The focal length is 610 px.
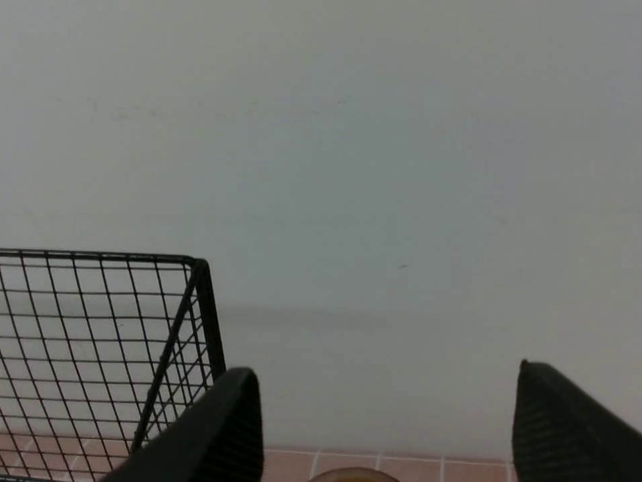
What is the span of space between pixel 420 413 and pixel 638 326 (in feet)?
0.56

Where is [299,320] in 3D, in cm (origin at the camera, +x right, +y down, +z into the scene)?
(-1.5, 5.8, 43.9)

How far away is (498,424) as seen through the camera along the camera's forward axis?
44.9cm

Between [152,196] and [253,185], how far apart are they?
7.2 cm

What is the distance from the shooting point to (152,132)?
394mm

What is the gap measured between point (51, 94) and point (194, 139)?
0.306ft

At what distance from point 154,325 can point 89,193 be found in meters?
0.11

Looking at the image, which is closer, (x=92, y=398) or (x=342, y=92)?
(x=342, y=92)

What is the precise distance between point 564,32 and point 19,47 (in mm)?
318

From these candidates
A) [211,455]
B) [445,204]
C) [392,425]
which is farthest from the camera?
[392,425]

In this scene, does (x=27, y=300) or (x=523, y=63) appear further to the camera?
(x=27, y=300)

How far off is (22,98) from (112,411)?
25.9cm

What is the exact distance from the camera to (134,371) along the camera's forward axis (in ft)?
1.60

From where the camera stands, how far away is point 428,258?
0.40 meters

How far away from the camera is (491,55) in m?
0.33

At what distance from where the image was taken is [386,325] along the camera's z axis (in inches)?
16.77

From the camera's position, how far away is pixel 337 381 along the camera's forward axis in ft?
1.51

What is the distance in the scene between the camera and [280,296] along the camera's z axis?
17.06 inches

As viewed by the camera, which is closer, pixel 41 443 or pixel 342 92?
pixel 342 92

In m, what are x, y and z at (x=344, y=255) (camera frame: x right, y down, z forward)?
(0.016, 0.010, 0.407)

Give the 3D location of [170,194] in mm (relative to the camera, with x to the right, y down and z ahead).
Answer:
(-99, -31, 413)

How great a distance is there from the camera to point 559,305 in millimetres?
391

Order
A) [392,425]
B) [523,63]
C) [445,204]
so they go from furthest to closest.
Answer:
[392,425]
[445,204]
[523,63]
